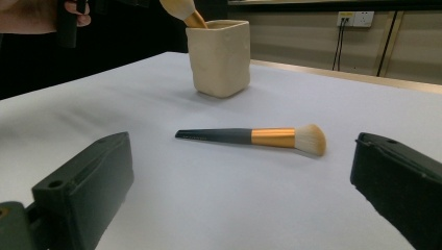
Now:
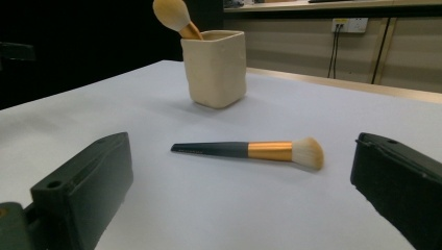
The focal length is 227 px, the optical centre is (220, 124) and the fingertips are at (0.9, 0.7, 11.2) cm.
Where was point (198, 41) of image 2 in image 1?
[203, 29]
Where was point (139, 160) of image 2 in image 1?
[142, 146]
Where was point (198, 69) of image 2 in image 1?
[203, 58]
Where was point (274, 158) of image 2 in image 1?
[277, 144]
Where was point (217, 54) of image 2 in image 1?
[221, 43]
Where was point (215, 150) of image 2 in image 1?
[219, 136]
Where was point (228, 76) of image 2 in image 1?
[232, 66]
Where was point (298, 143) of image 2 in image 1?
[301, 129]
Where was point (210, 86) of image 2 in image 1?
[214, 76]
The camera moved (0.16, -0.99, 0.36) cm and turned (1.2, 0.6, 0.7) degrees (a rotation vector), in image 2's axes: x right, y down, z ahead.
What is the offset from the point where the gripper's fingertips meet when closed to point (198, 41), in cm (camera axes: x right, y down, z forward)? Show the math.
Same point in image 1: (203, 29)
Lens distortion: small
Corrected for the turn = (203, 29) rotated by (-1.2, -0.6, -0.7) degrees = (200, 35)
Disparity in y = 35 - 41 = -6 px, too small to triangulate
Depth by eye ≈ 32.1 cm
Right of the camera ≈ -3.1 cm
Down from the camera ≈ -11.9 cm
Offset = (right, down, depth) - fingertips = (-3.1, -11.9, 32.1) - (0.9, 0.7, 11.2) = (-4.0, -12.6, 20.9) cm
Would closing now pinch that exact spot? no
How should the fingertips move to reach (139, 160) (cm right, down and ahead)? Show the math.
Same point in image 1: (142, 146)
Lens distortion: small
Corrected for the turn = (142, 146) rotated by (-1.2, -0.6, -0.7) degrees = (139, 152)
Disparity in y = 152 - 160 = -8 px, too small to triangulate
Depth by eye ≈ 26.9 cm
Right of the camera = (x - centre x) · depth / focal length = (139 - 220) · 26.9 / 227 = -9.6 cm
Down from the camera = (y - centre y) · depth / focal length = (160 - 124) · 26.9 / 227 = 4.3 cm
Offset = (right, down, depth) - fingertips = (-9.6, 4.3, 26.9) - (0.9, 0.7, 11.2) = (-10.5, 3.6, 15.7) cm
Would closing now pinch that exact spot? no
